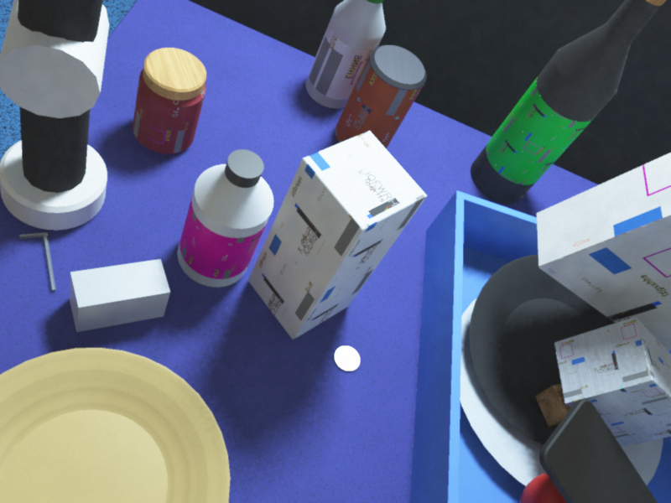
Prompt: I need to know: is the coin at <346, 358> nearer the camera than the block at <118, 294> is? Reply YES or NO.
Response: NO.

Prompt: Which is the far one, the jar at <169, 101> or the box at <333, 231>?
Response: jar

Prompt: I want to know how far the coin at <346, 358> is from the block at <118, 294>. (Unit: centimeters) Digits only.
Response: 21.9

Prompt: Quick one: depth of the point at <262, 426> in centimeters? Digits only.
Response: 59.4

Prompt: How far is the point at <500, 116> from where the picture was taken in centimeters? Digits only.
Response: 107.0

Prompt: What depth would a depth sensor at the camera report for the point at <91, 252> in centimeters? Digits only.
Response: 63.1

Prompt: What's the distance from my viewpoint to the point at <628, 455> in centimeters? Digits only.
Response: 68.7

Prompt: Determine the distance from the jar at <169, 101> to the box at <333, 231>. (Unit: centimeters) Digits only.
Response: 23.8

